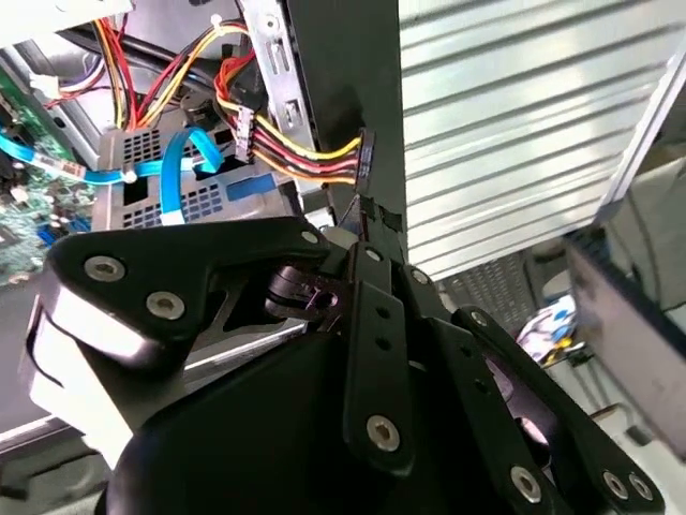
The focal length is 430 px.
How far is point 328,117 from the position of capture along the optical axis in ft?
0.526

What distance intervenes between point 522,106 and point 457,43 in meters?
0.118

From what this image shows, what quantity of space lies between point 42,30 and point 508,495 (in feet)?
0.527

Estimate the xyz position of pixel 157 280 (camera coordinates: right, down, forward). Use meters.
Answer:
(-0.033, 0.005, 0.076)

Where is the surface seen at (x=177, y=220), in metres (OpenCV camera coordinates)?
(-0.059, -0.012, 0.152)

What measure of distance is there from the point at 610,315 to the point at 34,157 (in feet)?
2.637

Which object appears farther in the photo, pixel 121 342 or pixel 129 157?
pixel 129 157

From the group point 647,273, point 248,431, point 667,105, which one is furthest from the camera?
point 647,273

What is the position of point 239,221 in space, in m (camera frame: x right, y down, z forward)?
(-0.025, -0.008, 0.105)

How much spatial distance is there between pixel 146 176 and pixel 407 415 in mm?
249

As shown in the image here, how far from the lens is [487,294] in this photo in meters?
0.880

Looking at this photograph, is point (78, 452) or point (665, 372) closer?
point (665, 372)

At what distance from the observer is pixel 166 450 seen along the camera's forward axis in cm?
5.5

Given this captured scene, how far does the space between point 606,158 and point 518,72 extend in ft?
0.760

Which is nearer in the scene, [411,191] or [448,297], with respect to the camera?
[411,191]

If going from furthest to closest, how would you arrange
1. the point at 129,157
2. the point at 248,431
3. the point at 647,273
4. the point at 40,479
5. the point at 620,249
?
the point at 40,479
the point at 647,273
the point at 620,249
the point at 129,157
the point at 248,431

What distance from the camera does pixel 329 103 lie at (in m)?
0.156

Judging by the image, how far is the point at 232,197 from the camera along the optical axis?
0.243 meters

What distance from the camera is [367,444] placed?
0.062m

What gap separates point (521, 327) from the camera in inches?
42.80

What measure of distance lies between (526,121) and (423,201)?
13.5 cm

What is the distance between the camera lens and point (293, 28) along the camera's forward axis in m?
0.134

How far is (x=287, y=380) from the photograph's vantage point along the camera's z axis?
7.4 centimetres
